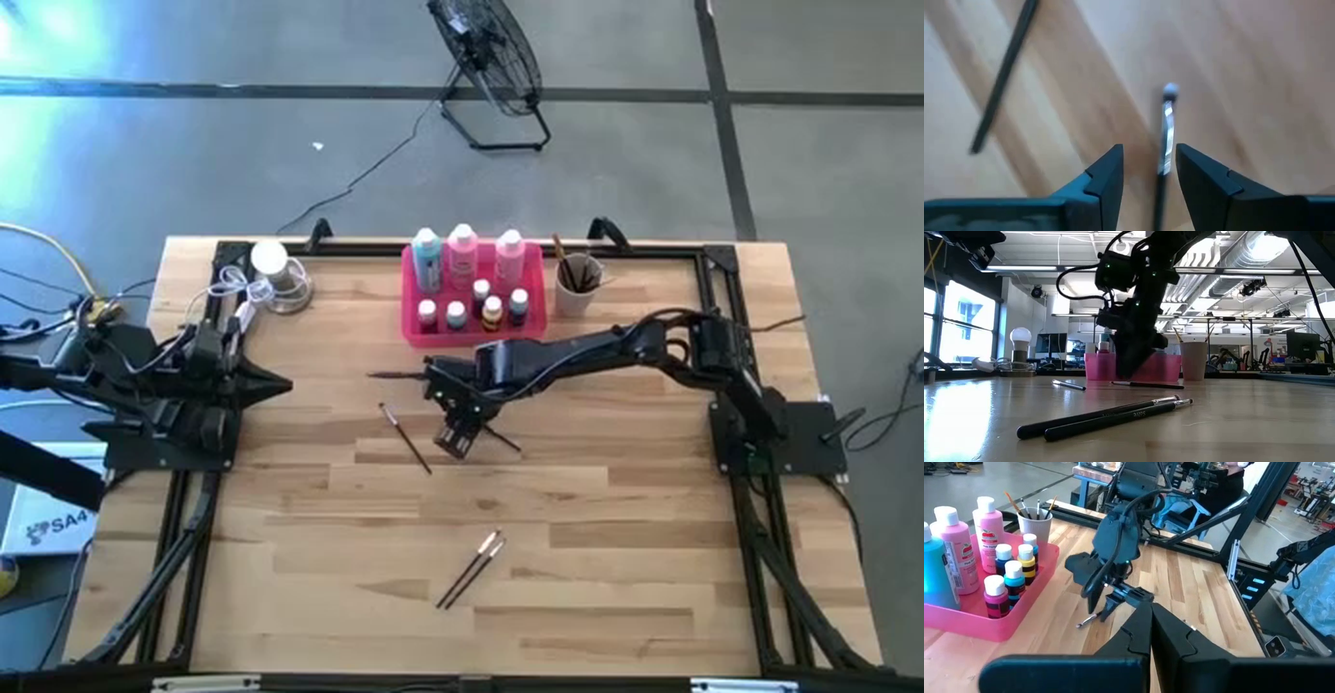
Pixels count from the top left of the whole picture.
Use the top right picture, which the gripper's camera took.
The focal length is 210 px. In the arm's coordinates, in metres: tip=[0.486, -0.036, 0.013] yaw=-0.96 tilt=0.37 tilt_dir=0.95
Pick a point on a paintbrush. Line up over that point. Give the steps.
Paintbrush: pixel (1165, 138)
Spot straight below the gripper: (1154, 145)
Gap right in the image ≈ 0.006 m
Gap up in the image ≈ 0.004 m
Image right, in the arm's axes = (cos(yaw), sin(yaw)) = (cos(-0.96), sin(-0.96)) = (0.574, -0.819)
Image up, in the arm's axes = (-sin(yaw), cos(yaw)) = (0.819, 0.574)
Move = gap right × image right + gap up × image up = 0.006 × (0.574, -0.819) + 0.004 × (0.819, 0.574) = (0.007, -0.003) m
Target = tip + move = (0.486, -0.036) + (0.007, -0.003) = (0.493, -0.039) m
Distance to move = √(0.007² + (-0.003)²) = 0.008 m
Already lined up (within 0.02 m)? 0.008 < 0.02, so yes
